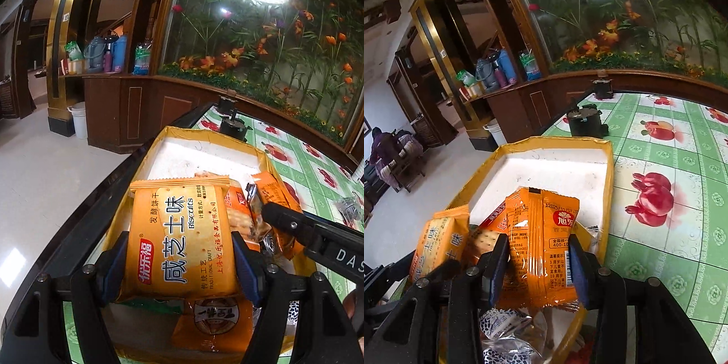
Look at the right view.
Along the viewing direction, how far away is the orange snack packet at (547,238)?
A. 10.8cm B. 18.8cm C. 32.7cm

A.

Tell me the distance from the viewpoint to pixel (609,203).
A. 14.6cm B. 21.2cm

A.

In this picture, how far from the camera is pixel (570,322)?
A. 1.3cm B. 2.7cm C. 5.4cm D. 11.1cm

D.

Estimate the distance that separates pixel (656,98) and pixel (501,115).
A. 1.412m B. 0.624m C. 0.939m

A.

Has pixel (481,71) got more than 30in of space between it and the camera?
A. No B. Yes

B.

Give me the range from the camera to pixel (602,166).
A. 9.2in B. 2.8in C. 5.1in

A.

